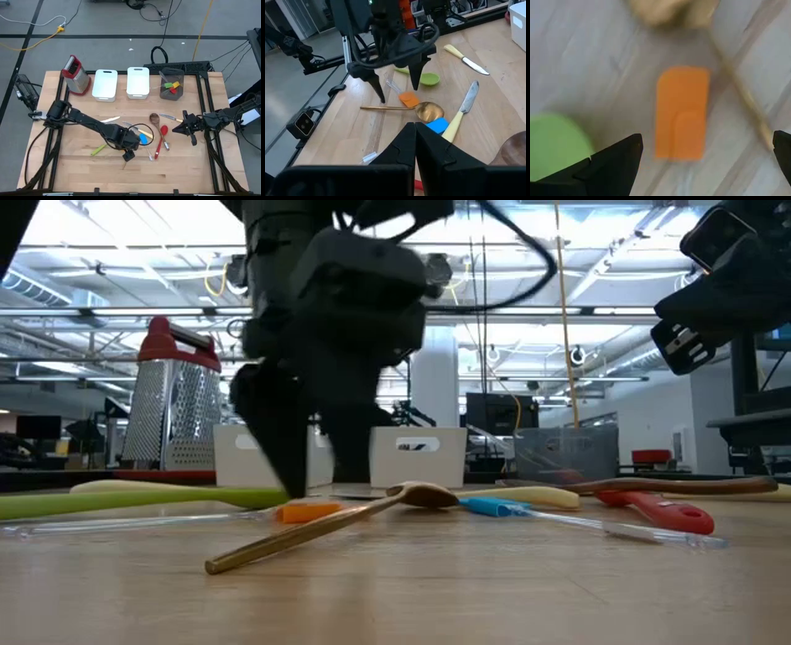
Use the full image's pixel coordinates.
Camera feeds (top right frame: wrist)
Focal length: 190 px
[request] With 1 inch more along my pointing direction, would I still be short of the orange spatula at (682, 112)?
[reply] No
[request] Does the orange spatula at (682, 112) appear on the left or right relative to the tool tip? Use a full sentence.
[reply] To grasp the orange spatula at (682, 112), the jaws have to slide left.
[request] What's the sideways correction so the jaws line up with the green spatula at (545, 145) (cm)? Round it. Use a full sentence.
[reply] Seen from the wrist camera, the green spatula at (545, 145) is offset from the fingertips by 9 centimeters left.
